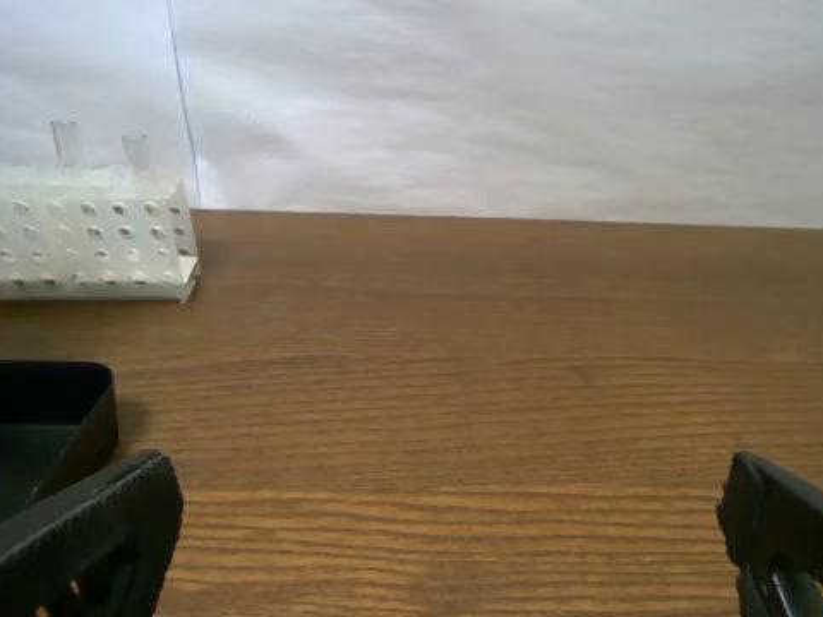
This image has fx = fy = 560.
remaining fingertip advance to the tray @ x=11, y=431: 14.4 centimetres
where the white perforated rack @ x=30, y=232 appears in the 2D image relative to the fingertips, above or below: above
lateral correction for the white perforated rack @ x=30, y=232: 32.7 centimetres left
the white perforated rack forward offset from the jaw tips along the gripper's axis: 28.3 centimetres
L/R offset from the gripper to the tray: 26.3 centimetres left
